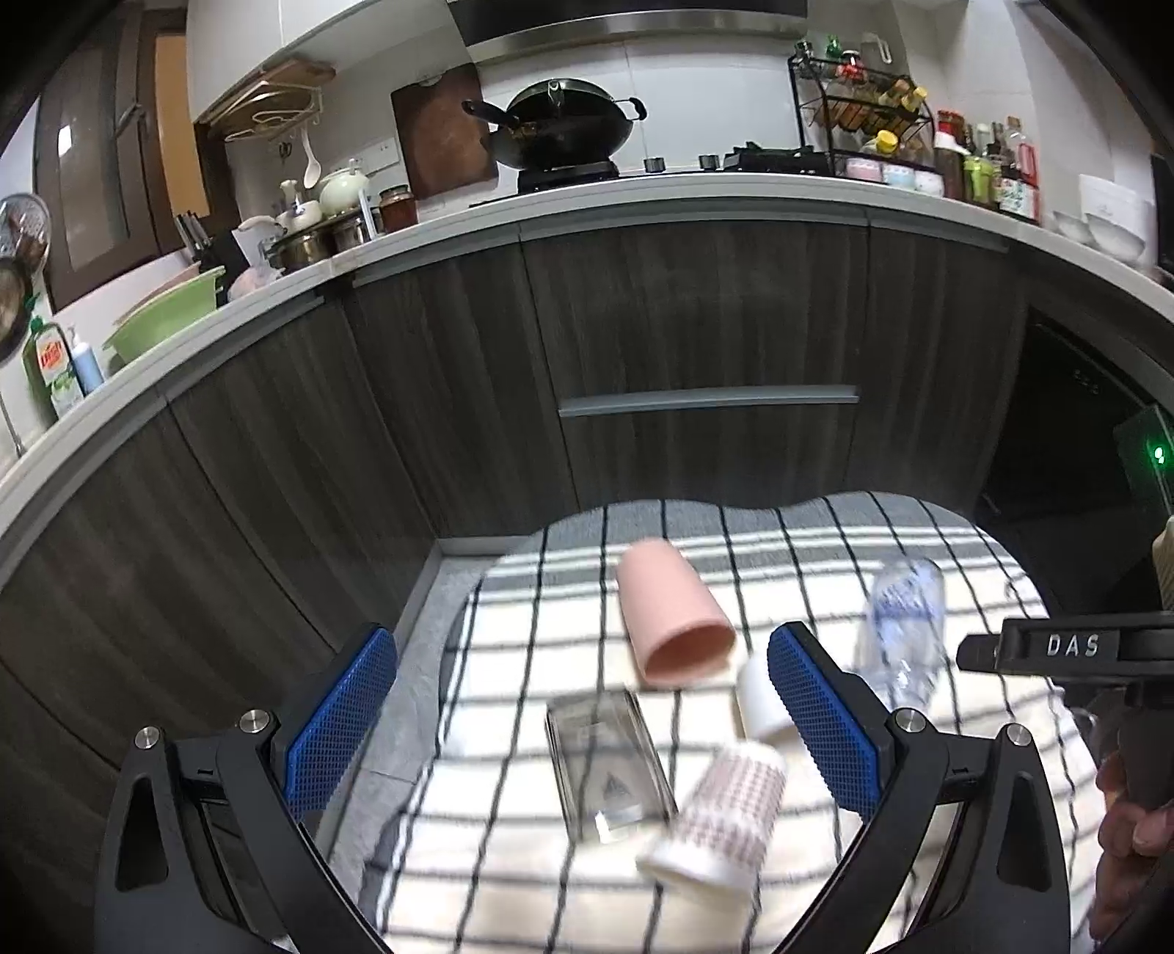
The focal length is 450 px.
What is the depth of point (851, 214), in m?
0.54
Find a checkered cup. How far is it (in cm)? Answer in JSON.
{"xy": [711, 853], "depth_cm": 17.0}
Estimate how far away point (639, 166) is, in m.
0.98
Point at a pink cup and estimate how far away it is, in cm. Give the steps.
Position in the image: (666, 594)
Endpoints: (626, 628), (710, 593)
Size in pixels = sqrt((710 - 626)^2 + (628 - 593)^2) = 91 px
Real size: about 6.6 cm
Distance from the camera = focal length * real size / size in pixels = 450 * 6.6 / 91 = 32.6 cm
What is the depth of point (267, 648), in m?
0.54
